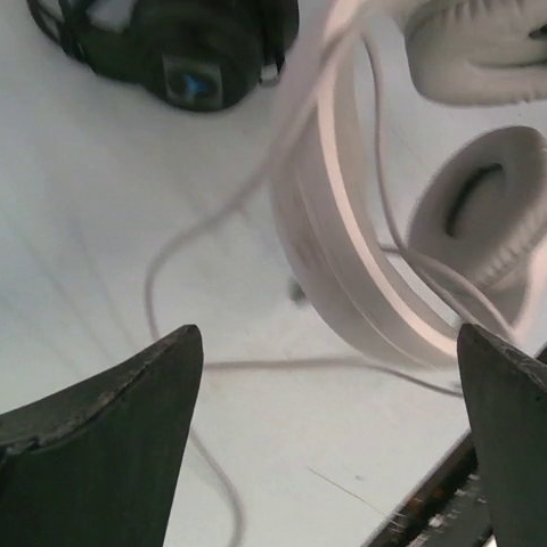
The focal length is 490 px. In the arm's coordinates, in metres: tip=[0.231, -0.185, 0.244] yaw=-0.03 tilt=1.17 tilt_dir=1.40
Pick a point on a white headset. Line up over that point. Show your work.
White headset: at (494, 225)
Spot straight below the gripper: (235, 377)
Gap right in the picture ≈ 0.112 m
Gap up in the picture ≈ 0.071 m
Picture right, in the arm's axes = (cos(yaw), sin(yaw)) = (cos(-0.03), sin(-0.03)) = (1.000, -0.030)
Picture up, in the arm's axes = (-sin(yaw), cos(yaw)) = (0.030, 1.000)
Move = gap right × picture right + gap up × picture up = 0.112 × (1.000, -0.030) + 0.071 × (0.030, 1.000) = (0.114, 0.068) m
Goal = tip + move = (0.231, -0.185) + (0.114, 0.068) = (0.345, -0.117) m
Length of the move = √(0.114² + 0.068²) = 0.133 m
Lined up already (within 0.02 m)? 0.133 ≥ 0.02, so no
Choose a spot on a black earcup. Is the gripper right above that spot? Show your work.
Black earcup: at (198, 37)
Spot straight below the gripper: (235, 377)
Gap right in the picture ≈ -0.047 m
Gap up in the picture ≈ 0.220 m
Picture right, in the arm's axes = (cos(yaw), sin(yaw)) = (cos(-0.03), sin(-0.03)) = (1.000, -0.030)
Picture up, in the arm's axes = (-sin(yaw), cos(yaw)) = (0.030, 1.000)
Move = gap right × picture right + gap up × picture up = -0.047 × (1.000, -0.030) + 0.220 × (0.030, 1.000) = (-0.040, 0.221) m
Goal = tip + move = (0.231, -0.185) + (-0.040, 0.221) = (0.191, 0.036) m
Length of the move = √((-0.040)² + 0.221²) = 0.225 m
Lined up (within 0.02 m)? 0.225 ≥ 0.02, so no
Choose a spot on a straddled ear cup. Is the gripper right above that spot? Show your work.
Straddled ear cup: at (481, 63)
Spot straight below the gripper: (235, 377)
Gap right in the picture ≈ 0.084 m
Gap up in the picture ≈ 0.137 m
Picture right, in the arm's axes = (cos(yaw), sin(yaw)) = (cos(-0.03), sin(-0.03)) = (1.000, -0.030)
Picture up, in the arm's axes = (-sin(yaw), cos(yaw)) = (0.030, 1.000)
Move = gap right × picture right + gap up × picture up = 0.084 × (1.000, -0.030) + 0.137 × (0.030, 1.000) = (0.088, 0.134) m
Goal = tip + move = (0.231, -0.185) + (0.088, 0.134) = (0.319, -0.051) m
Length of the move = √(0.088² + 0.134²) = 0.160 m
Lined up (within 0.02 m)? 0.160 ≥ 0.02, so no
